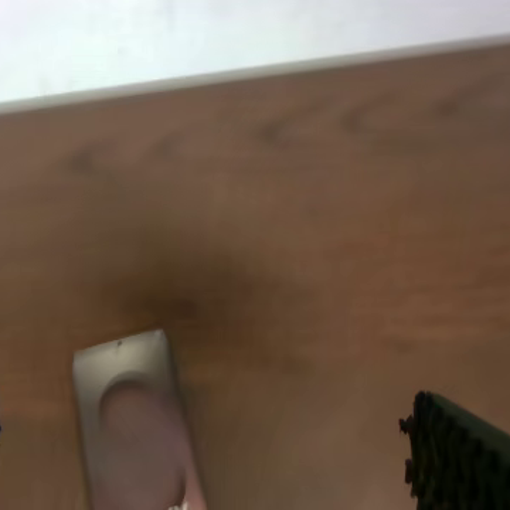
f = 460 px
<question>Can you tell me how I should move the hand, sideways, vertically and forward or back, to get to the phone near 135,432?</question>
<answer>Travel 5.6 centimeters left, 19.1 centimeters down and 17.2 centimeters forward.</answer>
